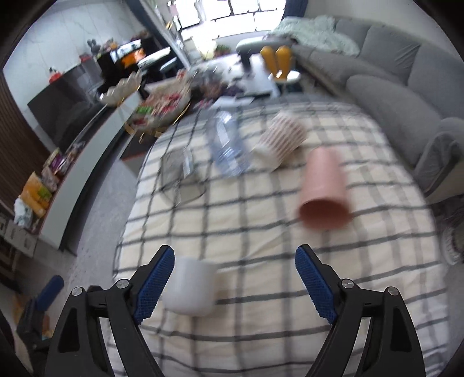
**Question:** Measured side to side, is the checkered paper cup near x=286, y=134 larger than 26 mm?
1) No
2) Yes
**Answer:** 2

**Question:** I want to know how far the checkered paper cup near x=286, y=134 is from the white cup near x=189, y=292.
1) 551 mm
2) 264 mm
**Answer:** 2

**Question:** How do the checkered paper cup near x=286, y=134 and the white cup near x=189, y=292 compare, which is closer to the camera?
1) the white cup
2) the checkered paper cup
**Answer:** 1

**Question:** distance from camera to the pink cup near x=324, y=204?
1) 220 mm
2) 457 mm
3) 949 mm
**Answer:** 1

